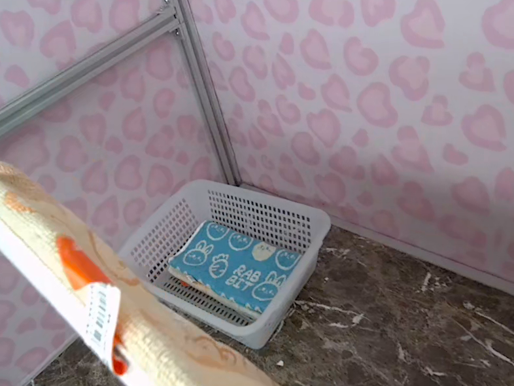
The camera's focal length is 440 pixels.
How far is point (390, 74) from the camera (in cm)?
64.7
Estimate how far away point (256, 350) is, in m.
0.723
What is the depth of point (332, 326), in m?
0.714
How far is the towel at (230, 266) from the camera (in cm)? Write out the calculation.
True size: about 13.3 cm
Edge pixels: (214, 297), (247, 236)
Size in pixels = sqrt((247 - 214)^2 + (297 - 236)^2) = 69 px
Depth = focal length * true size / size in pixels = 440 * 13.3 / 69 = 84.8 cm
